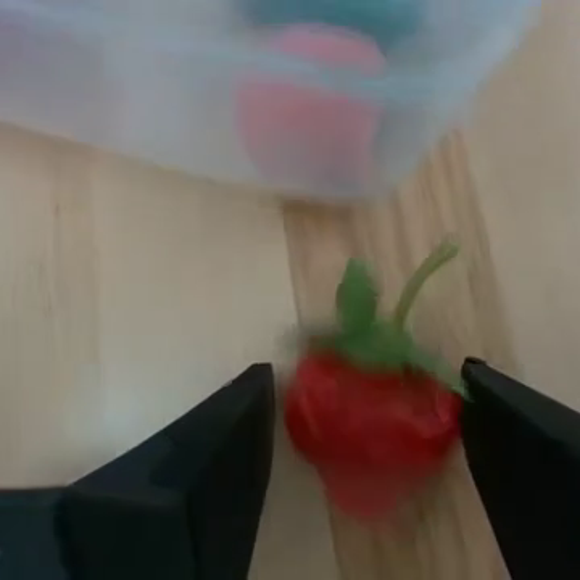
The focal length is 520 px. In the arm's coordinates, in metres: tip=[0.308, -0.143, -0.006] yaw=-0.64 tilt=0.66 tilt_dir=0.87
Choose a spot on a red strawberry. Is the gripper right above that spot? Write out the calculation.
Red strawberry: at (371, 416)
Going straight down, the gripper lands at: (362, 386)
Error right in the image ≈ 0.000 m
Error up in the image ≈ -0.006 m
Image right, in the arm's axes = (cos(yaw), sin(yaw)) = (cos(-0.64), sin(-0.64)) = (0.802, -0.597)
Image up, in the arm's axes = (-sin(yaw), cos(yaw)) = (0.597, 0.802)
Move = error right · image right + error up · image up = 0.000 · (0.802, -0.597) + (-0.006) · (0.597, 0.802) = (-0.004, -0.005) m
Target = tip + move = (0.308, -0.143) + (-0.004, -0.005) = (0.304, -0.148) m
Distance to move = √((-0.004)² + (-0.005)²) = 0.006 m
Lined up (within 0.02 m)? 0.006 < 0.02, so yes
